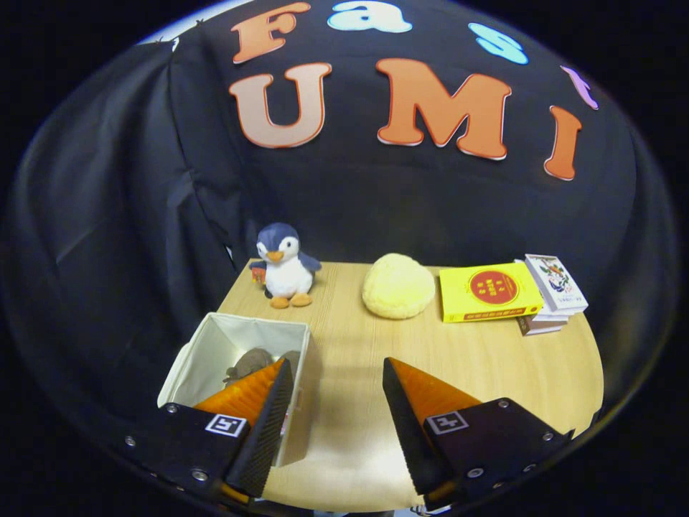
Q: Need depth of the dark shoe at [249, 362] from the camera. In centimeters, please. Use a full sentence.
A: The estimated depth of the dark shoe at [249, 362] from the camera is 36.0 centimeters.
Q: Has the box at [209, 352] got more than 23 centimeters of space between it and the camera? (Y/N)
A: Y
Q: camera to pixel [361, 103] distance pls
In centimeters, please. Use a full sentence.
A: Pixel [361, 103] appears at a camera distance of 48.2 centimeters.
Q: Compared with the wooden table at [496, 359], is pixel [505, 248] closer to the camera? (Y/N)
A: N
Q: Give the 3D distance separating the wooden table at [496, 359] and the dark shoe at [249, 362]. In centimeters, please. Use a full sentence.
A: Taking depth into account, the wooden table at [496, 359] and the dark shoe at [249, 362] are 51.5 centimeters apart.
